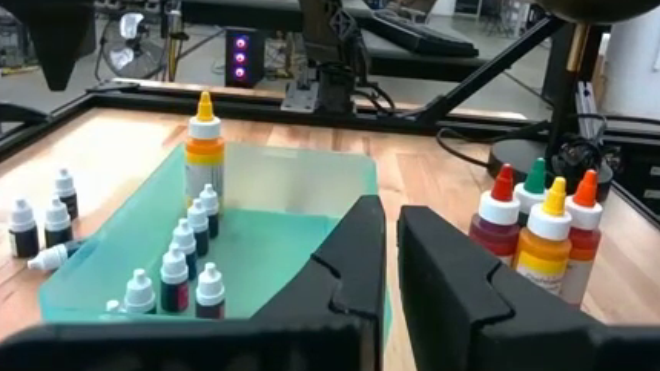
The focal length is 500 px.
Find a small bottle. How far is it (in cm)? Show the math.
Position in the image: (495, 229)
Endpoints: (478, 213), (518, 215)
Size in pixels = √((518 − 478)² + (215 − 213)²) = 40 px
Actual size ≈ 2.9 cm
Distance from the camera = focal length × actual size ÷ size in pixels = 500 × 2.9 ÷ 40 = 36.2 cm
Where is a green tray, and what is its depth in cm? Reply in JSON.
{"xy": [293, 189], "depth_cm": 58.9}
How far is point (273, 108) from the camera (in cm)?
97.0
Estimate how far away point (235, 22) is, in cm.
127.3
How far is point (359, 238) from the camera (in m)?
0.083
